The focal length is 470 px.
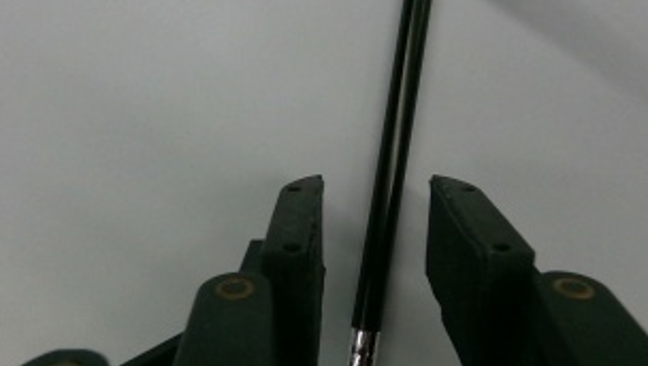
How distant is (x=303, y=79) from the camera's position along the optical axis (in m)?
0.124

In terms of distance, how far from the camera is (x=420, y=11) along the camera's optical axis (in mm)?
123

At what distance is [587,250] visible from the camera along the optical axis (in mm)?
121

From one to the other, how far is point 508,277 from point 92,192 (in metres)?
0.104

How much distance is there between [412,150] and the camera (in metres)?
0.123

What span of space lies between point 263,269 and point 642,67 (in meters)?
0.119

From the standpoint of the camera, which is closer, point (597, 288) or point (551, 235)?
point (597, 288)

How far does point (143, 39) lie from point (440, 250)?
0.094m

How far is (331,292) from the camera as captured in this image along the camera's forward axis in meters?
0.122

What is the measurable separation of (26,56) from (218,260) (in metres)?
0.075

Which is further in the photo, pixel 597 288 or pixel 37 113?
pixel 37 113

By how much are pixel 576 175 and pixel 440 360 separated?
2.43 inches

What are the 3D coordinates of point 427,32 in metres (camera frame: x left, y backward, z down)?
(-0.028, -0.124, -0.041)

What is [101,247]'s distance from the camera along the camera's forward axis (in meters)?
0.123

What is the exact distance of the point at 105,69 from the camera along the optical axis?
125 millimetres

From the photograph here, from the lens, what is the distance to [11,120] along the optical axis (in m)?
0.124

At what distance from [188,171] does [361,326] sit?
0.061 meters

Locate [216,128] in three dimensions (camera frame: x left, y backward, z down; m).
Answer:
(0.028, -0.124, -0.014)

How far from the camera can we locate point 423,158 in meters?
0.123

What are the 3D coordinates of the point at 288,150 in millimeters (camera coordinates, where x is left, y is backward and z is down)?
(9, -123, -9)

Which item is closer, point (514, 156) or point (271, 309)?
point (271, 309)
